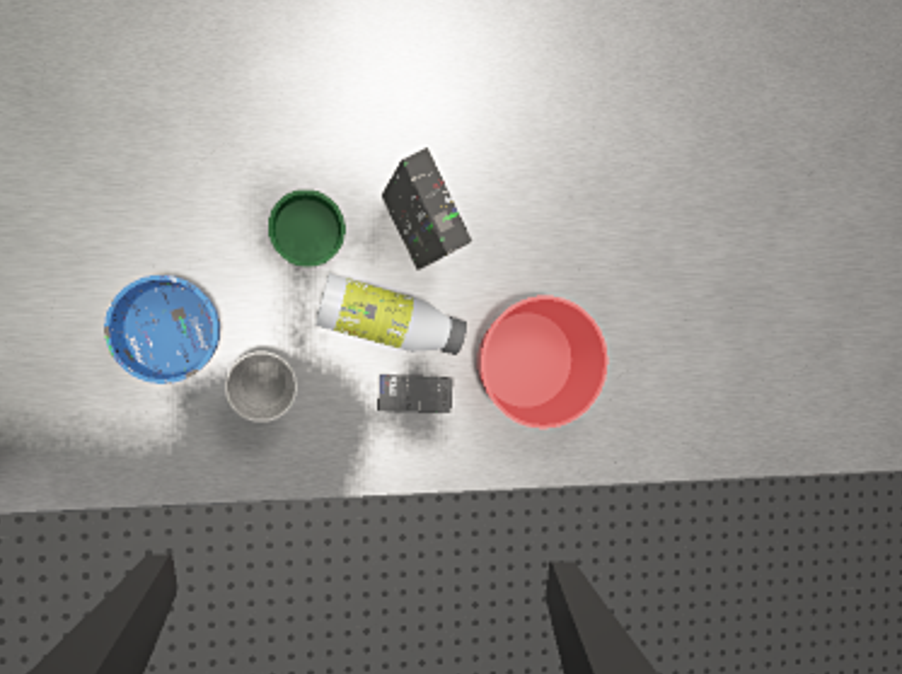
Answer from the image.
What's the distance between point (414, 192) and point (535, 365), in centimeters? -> 20
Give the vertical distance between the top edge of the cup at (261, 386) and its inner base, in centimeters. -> 4
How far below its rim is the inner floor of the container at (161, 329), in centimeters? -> 3
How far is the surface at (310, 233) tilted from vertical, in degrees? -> 90
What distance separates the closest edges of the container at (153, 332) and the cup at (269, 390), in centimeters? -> 2
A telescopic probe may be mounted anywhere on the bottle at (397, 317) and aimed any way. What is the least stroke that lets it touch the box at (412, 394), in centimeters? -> 2
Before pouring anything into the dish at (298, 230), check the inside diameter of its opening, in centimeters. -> 5
